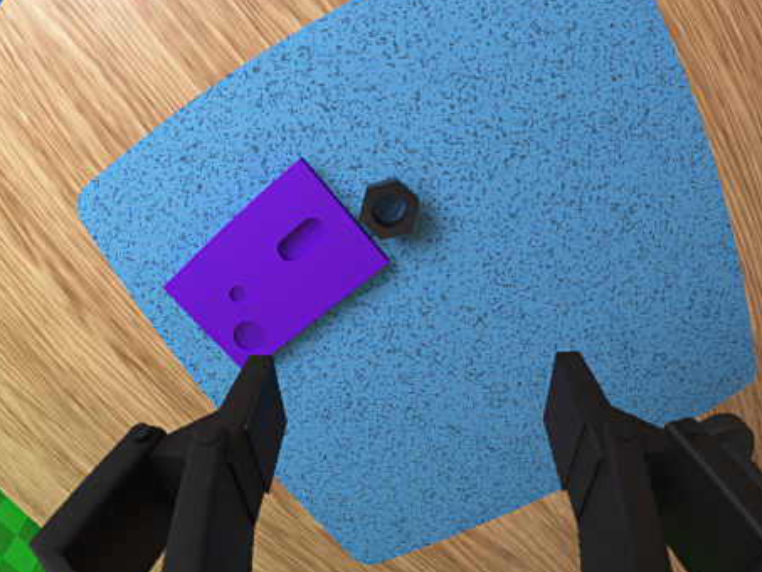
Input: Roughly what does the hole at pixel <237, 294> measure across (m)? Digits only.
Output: 0.01
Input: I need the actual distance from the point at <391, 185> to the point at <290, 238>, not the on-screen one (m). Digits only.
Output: 0.07
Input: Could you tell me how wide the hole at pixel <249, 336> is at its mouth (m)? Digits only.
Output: 0.02
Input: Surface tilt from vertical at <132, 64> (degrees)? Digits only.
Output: 90
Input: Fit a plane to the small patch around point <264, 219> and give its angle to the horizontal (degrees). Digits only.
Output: 0
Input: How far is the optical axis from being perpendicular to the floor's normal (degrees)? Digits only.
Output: 69
